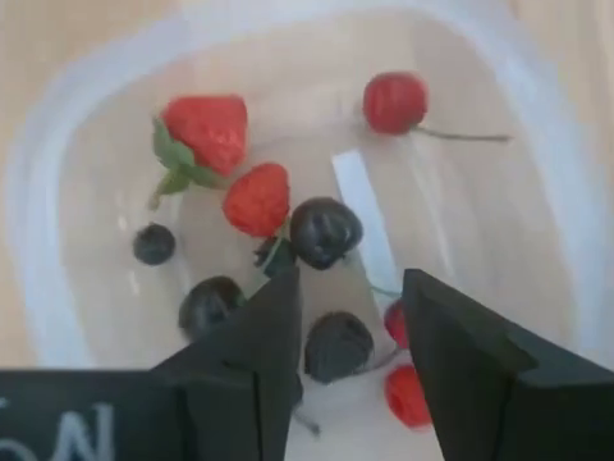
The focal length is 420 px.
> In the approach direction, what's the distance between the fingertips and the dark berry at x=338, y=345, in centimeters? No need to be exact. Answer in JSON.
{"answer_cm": 3}
